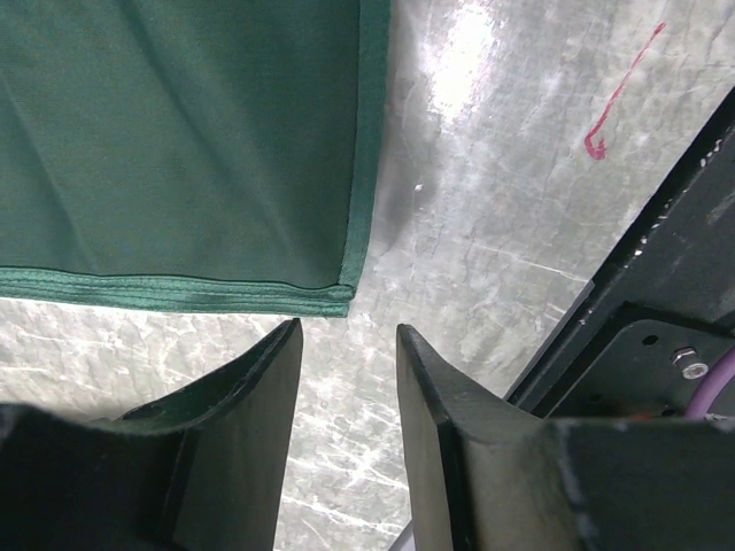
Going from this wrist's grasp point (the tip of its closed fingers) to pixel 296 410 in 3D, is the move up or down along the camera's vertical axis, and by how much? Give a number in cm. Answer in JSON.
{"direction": "down", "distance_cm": 5.2}

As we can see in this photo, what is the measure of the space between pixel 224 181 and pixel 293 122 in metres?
0.034

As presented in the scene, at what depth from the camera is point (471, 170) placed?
153mm

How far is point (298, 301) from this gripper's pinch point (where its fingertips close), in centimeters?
4.7

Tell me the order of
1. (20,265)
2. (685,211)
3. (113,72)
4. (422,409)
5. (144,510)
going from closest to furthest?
(144,510) < (422,409) < (113,72) < (685,211) < (20,265)

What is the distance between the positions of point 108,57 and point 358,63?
0.075 m

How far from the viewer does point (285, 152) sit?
0.492 ft

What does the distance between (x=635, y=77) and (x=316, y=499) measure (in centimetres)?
29.0

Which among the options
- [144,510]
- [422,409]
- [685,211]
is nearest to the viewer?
[144,510]

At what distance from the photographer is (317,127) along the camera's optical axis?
5.70 inches

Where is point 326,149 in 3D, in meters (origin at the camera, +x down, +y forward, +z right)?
(-0.043, 0.149, -0.013)

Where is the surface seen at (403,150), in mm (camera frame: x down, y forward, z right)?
(-42, 150, 13)

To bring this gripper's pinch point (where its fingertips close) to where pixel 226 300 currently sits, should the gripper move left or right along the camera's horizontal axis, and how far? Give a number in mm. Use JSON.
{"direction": "left", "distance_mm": 53}

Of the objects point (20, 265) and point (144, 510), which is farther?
point (20, 265)

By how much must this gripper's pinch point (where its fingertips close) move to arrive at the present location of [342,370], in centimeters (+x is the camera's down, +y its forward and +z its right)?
(2.7, 6.8, -0.5)

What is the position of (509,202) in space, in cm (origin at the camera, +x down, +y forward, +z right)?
(-2.7, 16.1, 5.1)

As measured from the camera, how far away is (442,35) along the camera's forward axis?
12.8cm

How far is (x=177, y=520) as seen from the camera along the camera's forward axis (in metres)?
0.061

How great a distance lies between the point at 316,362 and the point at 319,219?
7.9cm

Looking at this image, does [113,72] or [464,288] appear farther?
[464,288]

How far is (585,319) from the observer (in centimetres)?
19.3

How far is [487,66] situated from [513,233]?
0.203ft

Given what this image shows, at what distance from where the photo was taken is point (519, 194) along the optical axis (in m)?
0.159

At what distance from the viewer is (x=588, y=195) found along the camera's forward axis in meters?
0.159

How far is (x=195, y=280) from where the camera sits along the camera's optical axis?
0.184m

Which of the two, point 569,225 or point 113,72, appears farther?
point 569,225

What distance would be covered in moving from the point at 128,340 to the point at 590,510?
218 millimetres
